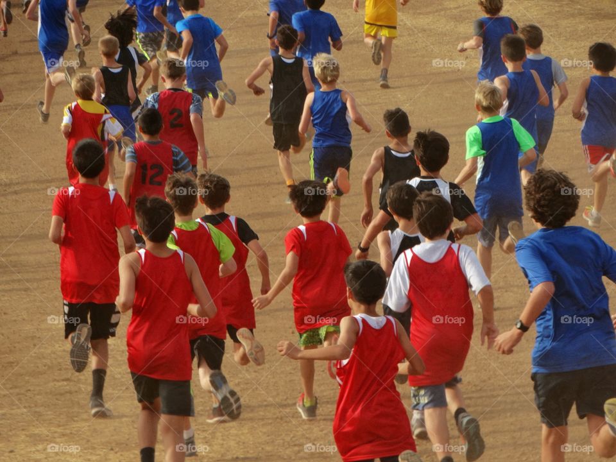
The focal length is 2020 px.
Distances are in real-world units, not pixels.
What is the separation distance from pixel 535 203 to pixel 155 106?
8.38m

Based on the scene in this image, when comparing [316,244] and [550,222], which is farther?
[316,244]

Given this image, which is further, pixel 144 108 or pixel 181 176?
pixel 144 108

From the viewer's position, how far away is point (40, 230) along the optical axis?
909 inches

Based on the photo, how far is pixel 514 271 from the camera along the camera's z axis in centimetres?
2056

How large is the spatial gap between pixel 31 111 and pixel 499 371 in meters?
16.2

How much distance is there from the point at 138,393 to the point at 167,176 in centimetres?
507

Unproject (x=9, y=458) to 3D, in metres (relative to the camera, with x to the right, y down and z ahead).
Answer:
(-2.11, 1.61, 14.27)

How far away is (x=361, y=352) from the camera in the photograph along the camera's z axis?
37.8 feet

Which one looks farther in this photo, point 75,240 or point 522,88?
point 522,88

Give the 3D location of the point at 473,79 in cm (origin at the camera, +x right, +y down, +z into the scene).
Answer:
(269, -246, 3275)

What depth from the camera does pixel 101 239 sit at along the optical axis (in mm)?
15414

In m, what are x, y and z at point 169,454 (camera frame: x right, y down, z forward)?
(-0.87, 1.41, 12.72)

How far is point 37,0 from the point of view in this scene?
31969 mm

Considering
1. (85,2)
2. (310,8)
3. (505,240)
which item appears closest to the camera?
(505,240)

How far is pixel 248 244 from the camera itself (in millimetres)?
14859

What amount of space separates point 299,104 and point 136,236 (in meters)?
4.44

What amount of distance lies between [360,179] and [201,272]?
11.4 meters

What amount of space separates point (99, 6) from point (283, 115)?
787 inches

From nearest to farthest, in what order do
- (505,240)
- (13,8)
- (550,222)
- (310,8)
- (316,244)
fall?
1. (550,222)
2. (316,244)
3. (505,240)
4. (310,8)
5. (13,8)

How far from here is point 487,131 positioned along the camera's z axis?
1787 cm

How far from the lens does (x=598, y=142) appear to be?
22.0m

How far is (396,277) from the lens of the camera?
503 inches
